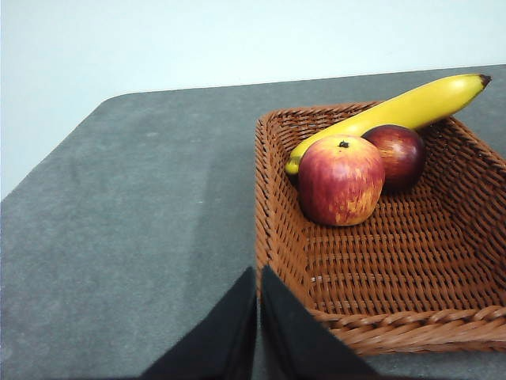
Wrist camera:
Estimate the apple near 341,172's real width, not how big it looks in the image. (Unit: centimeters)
Maybe 6.8 cm.
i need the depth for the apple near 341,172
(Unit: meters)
Around 0.273 m.
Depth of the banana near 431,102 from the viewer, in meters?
Close to 0.336 m.
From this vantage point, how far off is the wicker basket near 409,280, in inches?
10.1 in or so.
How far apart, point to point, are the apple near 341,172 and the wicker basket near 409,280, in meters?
Just about 0.091 m.
